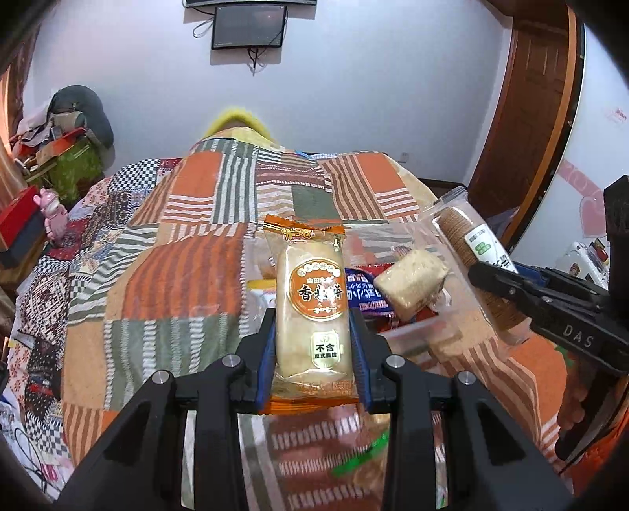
**Depth order question: does the surface at (x=147, y=146) come after the surface at (x=377, y=232) going away from the camera?**
yes

**From where this photo was taken, how far away is the surface at (x=464, y=424) (millimetres)? No need to be exact. Say it as you would aloud.**
forty-six millimetres

**Along the viewing direction, how far away is the surface at (x=209, y=317) (millimetres)? No need to be exact. Say it as you would aloud.**
two hundred sixty-three millimetres

**What's the camera's distance to the surface at (x=503, y=290) (millimetres)? No need to be exact. Say it as you would aloud.**
one hundred eighteen millimetres

